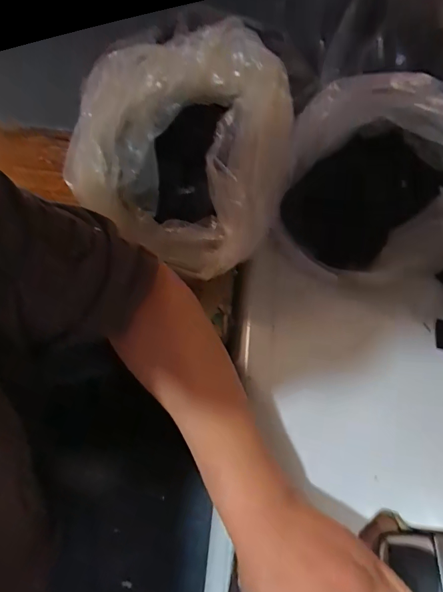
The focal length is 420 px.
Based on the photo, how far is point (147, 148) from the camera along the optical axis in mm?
502

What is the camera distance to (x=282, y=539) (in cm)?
29.7

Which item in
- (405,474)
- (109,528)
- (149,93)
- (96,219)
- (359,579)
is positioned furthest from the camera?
(405,474)

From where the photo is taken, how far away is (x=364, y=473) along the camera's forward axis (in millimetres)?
535

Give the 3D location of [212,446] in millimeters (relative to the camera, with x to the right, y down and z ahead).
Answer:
(-7, 115, 326)

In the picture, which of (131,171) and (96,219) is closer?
(96,219)

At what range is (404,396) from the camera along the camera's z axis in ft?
1.636

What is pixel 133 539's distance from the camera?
0.414 meters

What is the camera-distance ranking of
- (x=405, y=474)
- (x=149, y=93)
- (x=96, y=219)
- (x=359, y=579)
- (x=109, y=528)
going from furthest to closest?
(x=405, y=474), (x=149, y=93), (x=109, y=528), (x=96, y=219), (x=359, y=579)

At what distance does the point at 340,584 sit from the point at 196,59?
0.509 metres

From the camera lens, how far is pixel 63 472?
43.7 cm

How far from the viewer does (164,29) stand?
552 millimetres

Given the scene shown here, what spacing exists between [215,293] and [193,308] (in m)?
0.083

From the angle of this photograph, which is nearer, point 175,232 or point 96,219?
point 96,219

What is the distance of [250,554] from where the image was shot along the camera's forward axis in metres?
0.299

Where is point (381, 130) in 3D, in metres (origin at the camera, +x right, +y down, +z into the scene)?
(0.191, -0.198, 0.508)

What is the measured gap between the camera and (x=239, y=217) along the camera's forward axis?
1.510 ft

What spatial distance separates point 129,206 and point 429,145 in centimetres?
35.6

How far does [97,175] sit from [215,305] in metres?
0.194

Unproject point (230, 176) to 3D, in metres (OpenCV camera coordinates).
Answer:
(0.010, -0.126, 0.448)

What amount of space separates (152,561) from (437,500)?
0.340m

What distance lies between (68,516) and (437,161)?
58.4cm

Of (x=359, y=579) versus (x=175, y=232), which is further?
(x=175, y=232)
